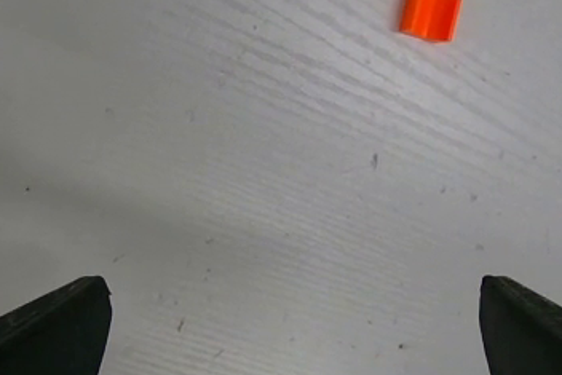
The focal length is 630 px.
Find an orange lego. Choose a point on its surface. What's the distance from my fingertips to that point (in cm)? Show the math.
Where the fingertips would meet: at (289, 291), depth: about 14.9 cm
Orange lego: at (433, 10), depth: about 21.0 cm
Ahead = object depth - fingertip depth = 21.0 - 14.9 = 6.1 cm
Right of the fingertips: about 4.6 cm
Down from the fingertips: about -8.8 cm
Distance = sqrt(ahead^2 + right^2 + down^2) = sqrt(6.1^2 + 4.6^2 + (-8.8)^2) = 11.7 cm
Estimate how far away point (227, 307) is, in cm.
21.5
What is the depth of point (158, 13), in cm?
18.8
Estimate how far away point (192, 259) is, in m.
0.208
